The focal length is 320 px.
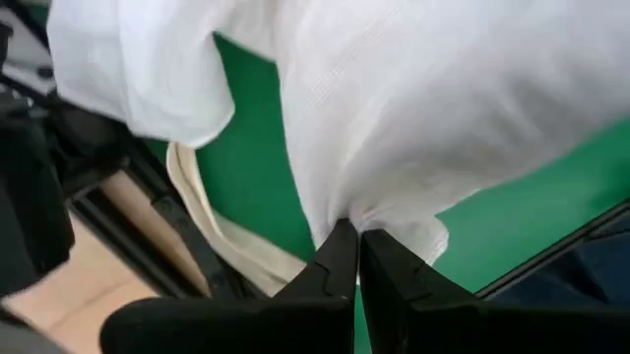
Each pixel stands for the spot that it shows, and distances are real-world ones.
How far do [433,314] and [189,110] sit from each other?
0.22 m

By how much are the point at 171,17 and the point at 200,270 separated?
7.42 inches

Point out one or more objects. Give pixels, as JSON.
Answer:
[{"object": "white shirt", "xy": [369, 218]}]

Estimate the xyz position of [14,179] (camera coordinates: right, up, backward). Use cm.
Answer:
(-11.6, 0.0, -12.1)

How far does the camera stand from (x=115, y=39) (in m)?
0.20

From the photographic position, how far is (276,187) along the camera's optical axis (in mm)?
283

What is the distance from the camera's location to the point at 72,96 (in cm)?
21.5

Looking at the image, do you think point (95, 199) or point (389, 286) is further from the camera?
point (95, 199)

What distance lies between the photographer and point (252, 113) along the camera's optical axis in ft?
0.85

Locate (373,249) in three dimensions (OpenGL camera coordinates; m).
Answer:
(0.014, -0.018, -0.081)

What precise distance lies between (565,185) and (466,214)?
114 millimetres

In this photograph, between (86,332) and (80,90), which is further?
(86,332)

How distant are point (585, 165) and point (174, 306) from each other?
0.42 meters

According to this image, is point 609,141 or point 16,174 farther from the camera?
point 609,141

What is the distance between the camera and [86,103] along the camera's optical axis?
0.22 m

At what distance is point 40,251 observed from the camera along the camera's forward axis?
13.4 cm

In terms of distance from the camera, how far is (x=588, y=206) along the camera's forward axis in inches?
13.81

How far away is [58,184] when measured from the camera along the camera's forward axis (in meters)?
0.14
